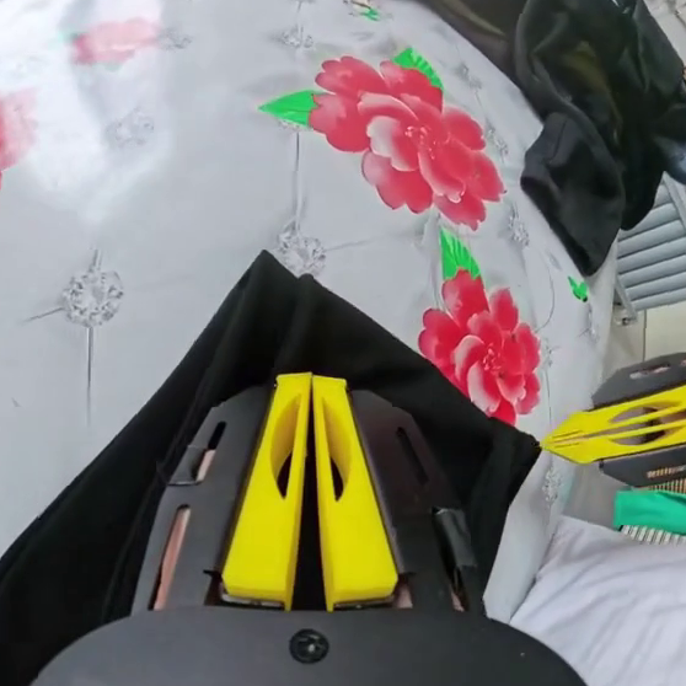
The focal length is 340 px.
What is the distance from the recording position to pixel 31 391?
13.7 cm

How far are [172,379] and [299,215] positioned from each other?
0.138m

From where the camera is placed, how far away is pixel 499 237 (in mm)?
317

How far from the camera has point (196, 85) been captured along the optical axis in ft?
0.743

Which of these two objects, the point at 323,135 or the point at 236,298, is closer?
the point at 236,298

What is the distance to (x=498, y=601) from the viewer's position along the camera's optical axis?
23.9 cm

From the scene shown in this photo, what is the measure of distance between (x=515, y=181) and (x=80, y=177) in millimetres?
422

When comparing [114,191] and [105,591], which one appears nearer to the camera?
[105,591]

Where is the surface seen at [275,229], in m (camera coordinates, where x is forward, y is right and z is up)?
(0.223, -0.044, 0.076)

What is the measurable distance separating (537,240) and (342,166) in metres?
0.235

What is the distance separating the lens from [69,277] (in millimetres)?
160

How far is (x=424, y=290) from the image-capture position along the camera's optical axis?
261 mm

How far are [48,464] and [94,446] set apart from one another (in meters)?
0.029

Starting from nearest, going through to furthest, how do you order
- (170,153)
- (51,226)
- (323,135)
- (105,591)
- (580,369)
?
(105,591) → (51,226) → (170,153) → (323,135) → (580,369)

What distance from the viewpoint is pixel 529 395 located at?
29.0 centimetres

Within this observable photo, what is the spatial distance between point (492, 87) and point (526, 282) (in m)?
0.329

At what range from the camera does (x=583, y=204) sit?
389mm

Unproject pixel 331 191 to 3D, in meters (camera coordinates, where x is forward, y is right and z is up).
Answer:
(0.248, -0.008, 0.114)

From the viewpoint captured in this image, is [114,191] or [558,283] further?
[558,283]

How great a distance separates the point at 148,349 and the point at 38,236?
0.344 ft

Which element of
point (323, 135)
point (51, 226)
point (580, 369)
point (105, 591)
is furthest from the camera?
point (580, 369)

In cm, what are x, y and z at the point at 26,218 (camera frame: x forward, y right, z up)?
(15.2, -19.3, 8.4)

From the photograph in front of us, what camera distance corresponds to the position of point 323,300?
205 millimetres
